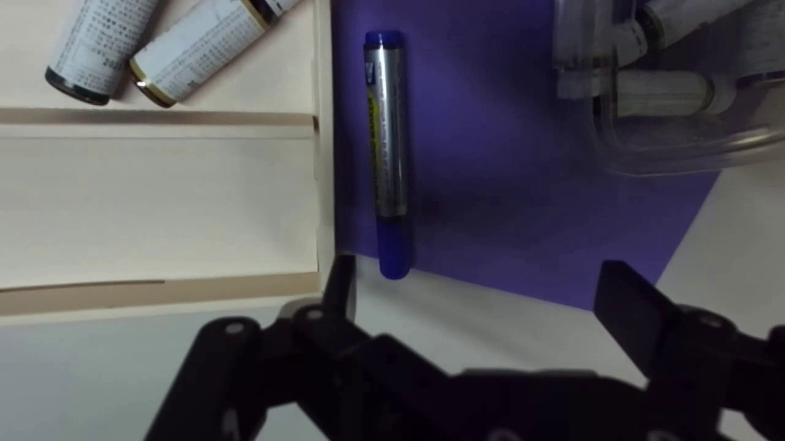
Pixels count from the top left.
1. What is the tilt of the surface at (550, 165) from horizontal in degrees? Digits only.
2
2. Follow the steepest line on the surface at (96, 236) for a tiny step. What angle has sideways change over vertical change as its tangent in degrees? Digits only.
89
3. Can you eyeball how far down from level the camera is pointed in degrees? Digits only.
67
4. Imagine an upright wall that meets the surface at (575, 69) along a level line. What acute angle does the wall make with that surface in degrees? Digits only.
34
